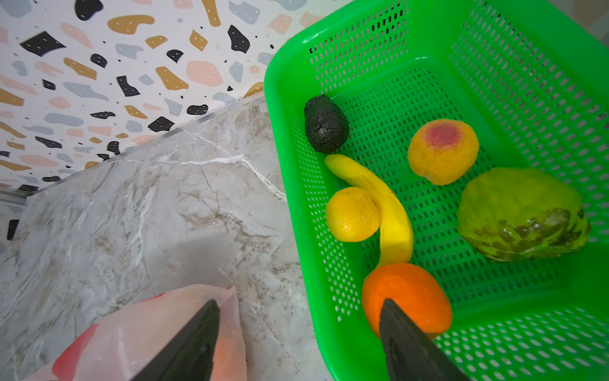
If only the left half of the picture were blacked out, would the orange @ (408,297) be mostly blacked out too?
No.
If the camera were centred on the bumpy green fruit @ (522,215) and should pan to centre the banana, which pan direction would be an error, left or right?
Right.
If the dark avocado were put where the bumpy green fruit @ (522,215) is and the bumpy green fruit @ (522,215) where the dark avocado is, would the bumpy green fruit @ (522,215) be moving toward the camera?
No.
If depth is the z coordinate along the optical axis, pointing away from the lens, is the depth of the orange @ (408,297) higher than that of the dark avocado?
No.
To increase the gap between the bumpy green fruit @ (522,215) and the orange @ (408,297) by moving only the bumpy green fruit @ (522,215), do I sweep it left or right in the image?
Right.
